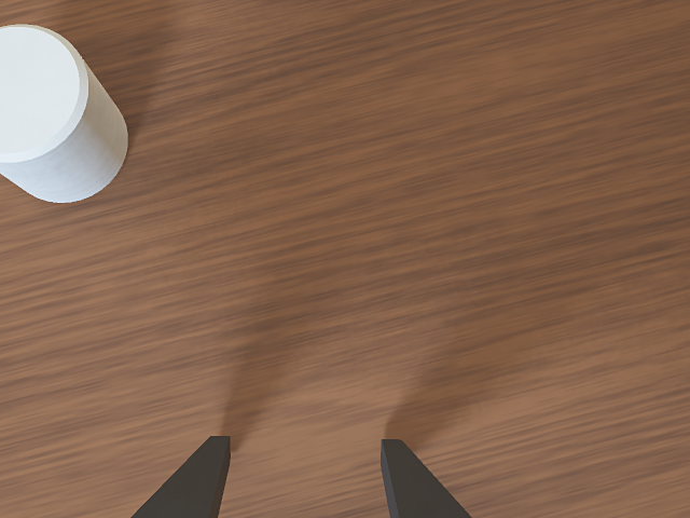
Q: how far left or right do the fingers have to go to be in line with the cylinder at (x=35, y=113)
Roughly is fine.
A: Left 5 cm.
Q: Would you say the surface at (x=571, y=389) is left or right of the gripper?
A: Right.
